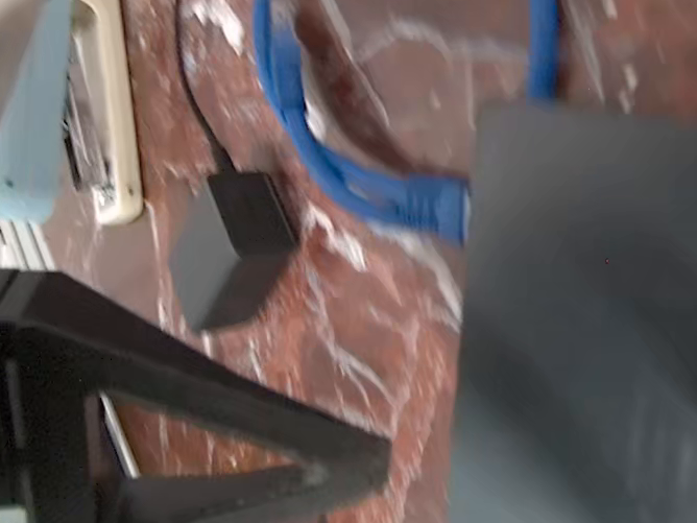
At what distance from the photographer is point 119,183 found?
14.29 inches

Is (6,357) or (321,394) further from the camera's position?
(321,394)

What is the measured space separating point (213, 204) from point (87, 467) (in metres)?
0.109

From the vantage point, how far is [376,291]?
0.726 feet

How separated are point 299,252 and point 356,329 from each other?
0.038 m

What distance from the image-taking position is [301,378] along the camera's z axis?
0.262m

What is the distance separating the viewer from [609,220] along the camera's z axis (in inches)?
4.72

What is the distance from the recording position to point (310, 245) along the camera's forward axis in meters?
0.249

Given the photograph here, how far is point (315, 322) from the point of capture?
252 mm

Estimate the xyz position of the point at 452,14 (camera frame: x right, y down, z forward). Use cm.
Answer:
(2.8, -6.2, 18.1)

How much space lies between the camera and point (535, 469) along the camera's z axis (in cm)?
14.3

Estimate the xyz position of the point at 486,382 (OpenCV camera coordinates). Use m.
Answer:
(0.030, 0.023, 0.151)

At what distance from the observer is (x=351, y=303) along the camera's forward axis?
233 mm

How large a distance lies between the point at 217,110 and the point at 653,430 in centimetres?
22.3

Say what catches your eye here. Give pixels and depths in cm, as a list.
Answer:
- plug (419, 206): 18.8 cm

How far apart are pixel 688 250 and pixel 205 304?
0.612ft

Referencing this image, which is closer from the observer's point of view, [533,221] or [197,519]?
[533,221]
